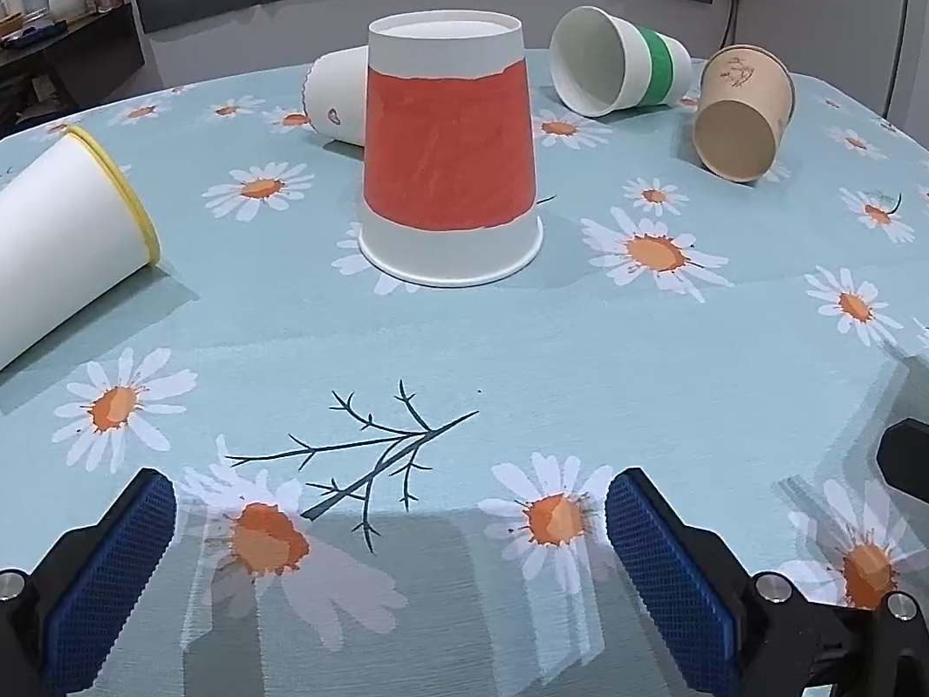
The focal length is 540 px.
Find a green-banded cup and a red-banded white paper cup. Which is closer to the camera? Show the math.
Green-banded cup: at (621, 61), depth ≈ 29.3 cm
Red-banded white paper cup: at (447, 161), depth ≈ 17.1 cm
Depths: 17.1 < 29.3
Answer: red-banded white paper cup
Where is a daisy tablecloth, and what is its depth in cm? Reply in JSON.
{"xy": [390, 366], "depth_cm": 17.0}
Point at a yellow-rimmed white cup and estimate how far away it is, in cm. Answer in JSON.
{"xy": [40, 253], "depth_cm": 16.5}
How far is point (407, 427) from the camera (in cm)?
15.3
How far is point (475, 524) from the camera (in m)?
0.13
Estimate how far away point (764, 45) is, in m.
0.79
